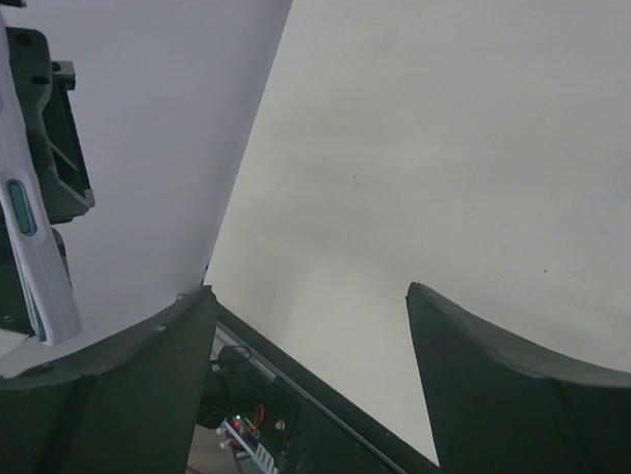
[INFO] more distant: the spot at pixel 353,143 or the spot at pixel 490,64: The spot at pixel 353,143
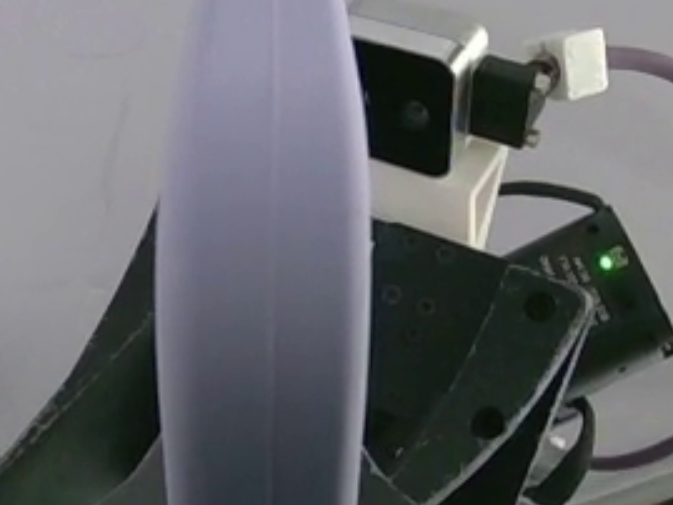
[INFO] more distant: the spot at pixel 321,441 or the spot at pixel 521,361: The spot at pixel 521,361
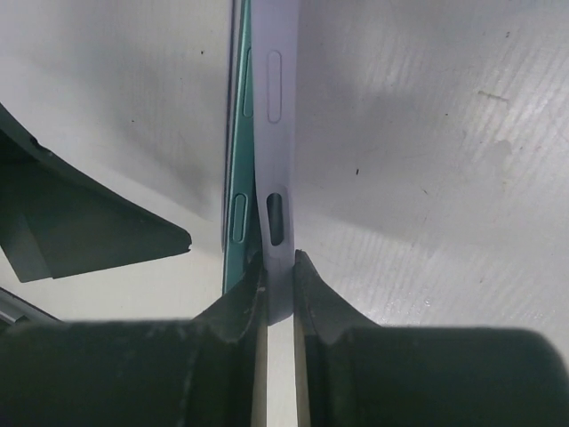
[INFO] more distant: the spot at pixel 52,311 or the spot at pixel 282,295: The spot at pixel 52,311
